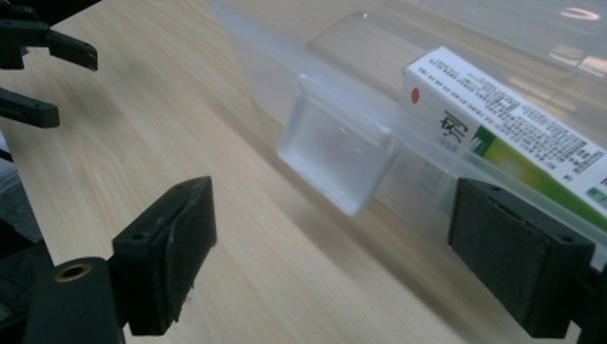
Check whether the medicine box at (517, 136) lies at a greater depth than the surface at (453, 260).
Nope.
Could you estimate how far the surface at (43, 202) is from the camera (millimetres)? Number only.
276
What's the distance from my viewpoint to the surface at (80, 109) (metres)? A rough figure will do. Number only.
0.34
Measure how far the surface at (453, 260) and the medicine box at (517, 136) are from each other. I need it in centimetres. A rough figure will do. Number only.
10
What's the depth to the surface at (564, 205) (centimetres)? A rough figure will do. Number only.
12
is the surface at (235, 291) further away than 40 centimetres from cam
Nope.
